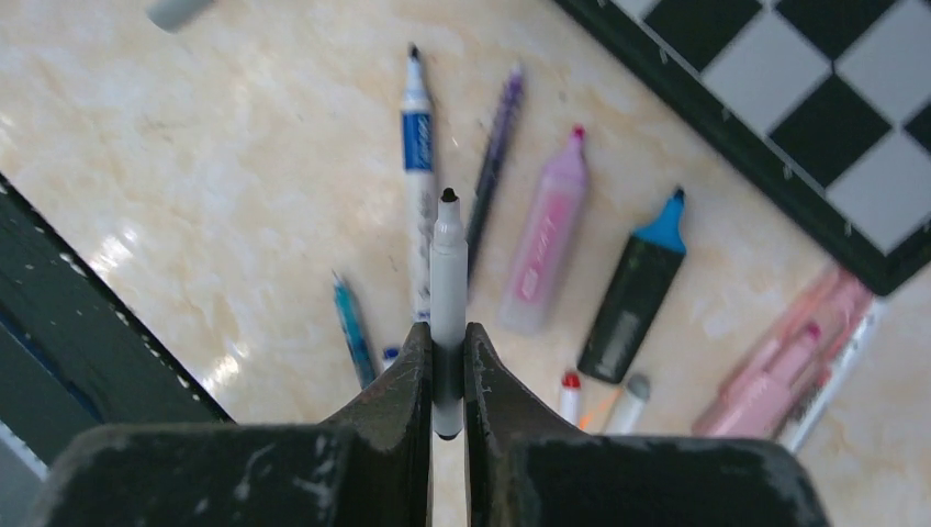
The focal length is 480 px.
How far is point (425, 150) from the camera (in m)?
0.23
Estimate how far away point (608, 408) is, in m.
0.25
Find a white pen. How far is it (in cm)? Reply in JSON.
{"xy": [415, 104], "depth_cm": 22.1}
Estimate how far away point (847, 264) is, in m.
0.20
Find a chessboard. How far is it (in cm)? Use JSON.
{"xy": [793, 77], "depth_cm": 19.1}
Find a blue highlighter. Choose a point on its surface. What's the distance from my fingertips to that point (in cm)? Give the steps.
Where the fingertips would meet: pixel (453, 332), depth ≈ 14.9 cm
Blue highlighter: pixel (654, 249), depth ≈ 21.4 cm
Forward = object depth - fingertip depth = 21.4 - 14.9 = 6.5 cm
Right of the fingertips ≈ 9.0 cm
Down from the fingertips ≈ -2.8 cm
Straight-line distance = sqrt(forward^2 + right^2 + down^2) = sqrt(6.5^2 + 9.0^2 + (-2.8)^2) = 11.4 cm
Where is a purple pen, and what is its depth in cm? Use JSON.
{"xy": [512, 96], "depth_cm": 22.1}
